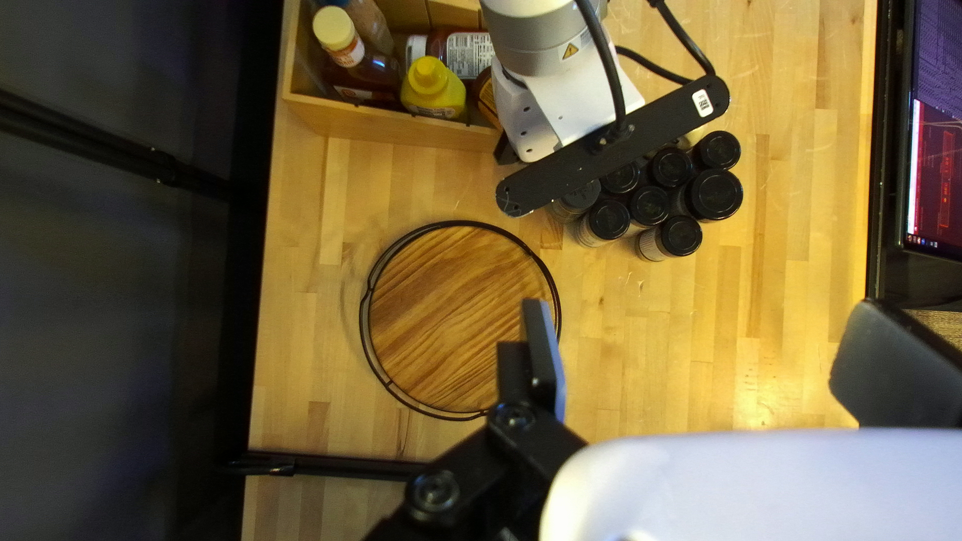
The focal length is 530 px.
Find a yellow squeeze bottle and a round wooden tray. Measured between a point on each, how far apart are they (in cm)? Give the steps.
Yellow squeeze bottle: at (432, 87), depth ≈ 53.5 cm
Round wooden tray: at (452, 278), depth ≈ 64.8 cm
Offset across the image ≈ 19.5 cm
Depth offset = 64.8 − 53.5 = 11.3 cm
Distance = √(offset across the image² + depth offset²) = √(19.5² + 11.3²) = 22.5 cm
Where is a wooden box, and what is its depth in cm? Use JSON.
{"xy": [338, 119], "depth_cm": 60.7}
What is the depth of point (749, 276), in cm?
66.6
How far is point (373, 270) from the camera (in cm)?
64.4
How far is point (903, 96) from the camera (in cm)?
65.1
